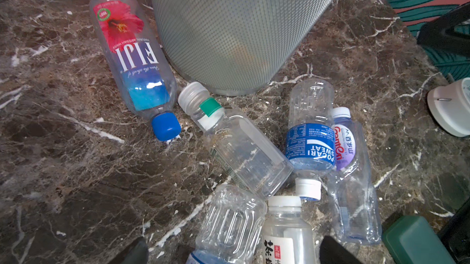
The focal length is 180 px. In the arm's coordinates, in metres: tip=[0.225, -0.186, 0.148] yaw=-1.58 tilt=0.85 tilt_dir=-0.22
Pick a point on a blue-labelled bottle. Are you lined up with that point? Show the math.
Blue-labelled bottle: at (217, 254)
Spot straight below the gripper: (208, 231)
Offset right in the image ≈ 0.009 m
Offset up in the image ≈ -0.020 m
Image right, in the arm's axes = (cos(yaw), sin(yaw)) = (cos(-1.58), sin(-1.58)) = (-0.009, -1.000)
Image up, in the arm's axes = (-sin(yaw), cos(yaw)) = (1.000, -0.009)
Move = offset right × image right + offset up × image up = 0.009 × (-0.009, -1.000) + (-0.020) × (1.000, -0.009) = (-0.020, -0.009) m
New position = tip + move = (0.225, -0.186) + (-0.020, -0.009) = (0.205, -0.195) m
Distance to move = √((-0.020)² + (-0.009)²) = 0.022 m
Lined up (within 0.02 m)? 0.022 ≥ 0.02, so no
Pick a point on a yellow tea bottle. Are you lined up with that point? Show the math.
Yellow tea bottle: at (285, 254)
Spot straight below the gripper: (208, 231)
Offset right in the image ≈ 0.079 m
Offset up in the image ≈ -0.021 m
Image right, in the arm's axes = (cos(yaw), sin(yaw)) = (cos(-1.58), sin(-1.58)) = (-0.009, -1.000)
Image up, in the arm's axes = (-sin(yaw), cos(yaw)) = (1.000, -0.009)
Move = offset right × image right + offset up × image up = 0.079 × (-0.009, -1.000) + (-0.021) × (1.000, -0.009) = (-0.022, -0.079) m
New position = tip + move = (0.225, -0.186) + (-0.022, -0.079) = (0.203, -0.265) m
Distance to move = √((-0.022)² + (-0.079)²) = 0.082 m
Lined up (within 0.02 m)? 0.082 ≥ 0.02, so no
